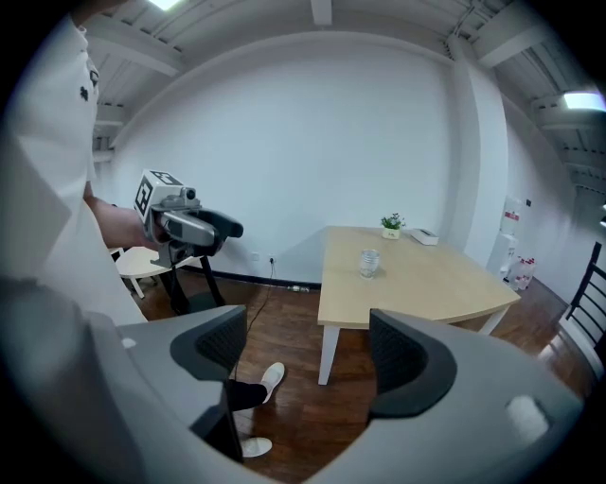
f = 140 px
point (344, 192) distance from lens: 115.4cm
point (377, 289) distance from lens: 47.0cm
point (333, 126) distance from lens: 97.0cm
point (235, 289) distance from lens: 158.1cm
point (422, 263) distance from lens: 61.1cm
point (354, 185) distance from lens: 111.9cm
